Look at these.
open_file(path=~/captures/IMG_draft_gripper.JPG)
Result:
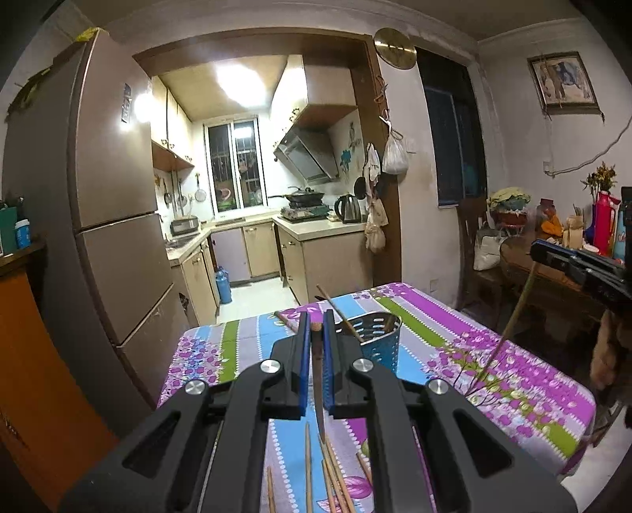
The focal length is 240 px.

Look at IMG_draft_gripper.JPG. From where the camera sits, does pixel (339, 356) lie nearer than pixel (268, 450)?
yes

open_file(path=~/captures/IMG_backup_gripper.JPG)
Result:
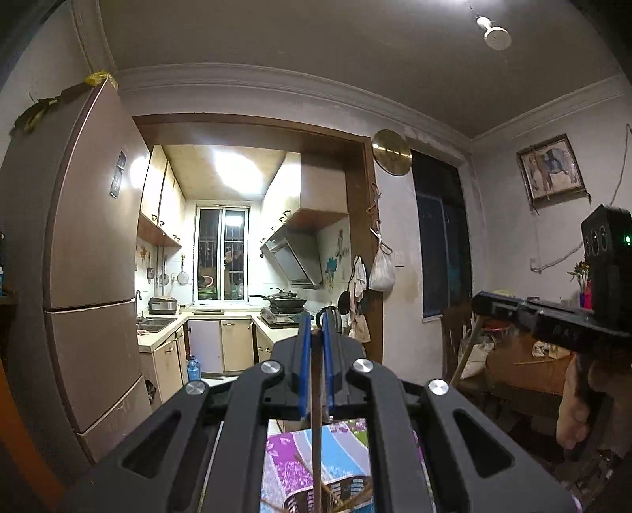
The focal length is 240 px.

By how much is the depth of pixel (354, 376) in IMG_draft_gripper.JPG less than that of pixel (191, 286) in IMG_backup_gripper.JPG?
289 centimeters

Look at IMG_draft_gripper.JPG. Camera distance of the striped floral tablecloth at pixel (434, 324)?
56 centimeters

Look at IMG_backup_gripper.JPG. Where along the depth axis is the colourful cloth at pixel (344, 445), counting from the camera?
52 centimeters

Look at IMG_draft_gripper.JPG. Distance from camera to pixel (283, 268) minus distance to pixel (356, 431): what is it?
260 centimeters

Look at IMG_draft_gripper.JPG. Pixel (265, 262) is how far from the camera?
302 centimeters

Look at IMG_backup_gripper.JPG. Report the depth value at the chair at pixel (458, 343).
157 centimeters

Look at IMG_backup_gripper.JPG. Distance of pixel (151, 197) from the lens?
153 centimeters

